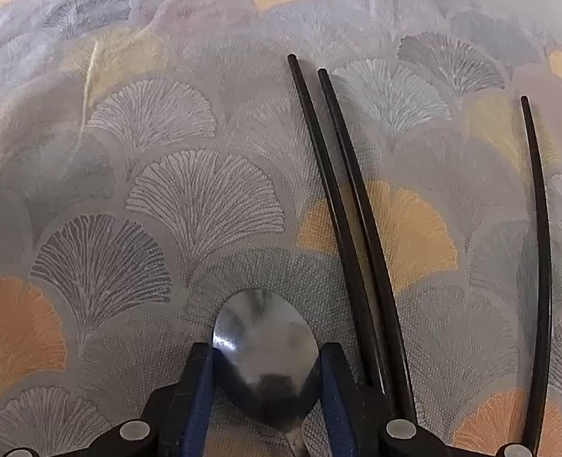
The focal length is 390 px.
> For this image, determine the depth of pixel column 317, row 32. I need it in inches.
It's 6.8 in away.
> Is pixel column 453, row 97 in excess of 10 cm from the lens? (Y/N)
Y
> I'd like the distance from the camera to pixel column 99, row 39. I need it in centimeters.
Pixel column 99, row 39 sits about 17.0 cm away.
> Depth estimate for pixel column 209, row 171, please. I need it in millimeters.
It's about 145 mm away.
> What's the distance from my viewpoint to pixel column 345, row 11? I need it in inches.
I'd say 7.1 in.
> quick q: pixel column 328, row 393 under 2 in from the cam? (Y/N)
N
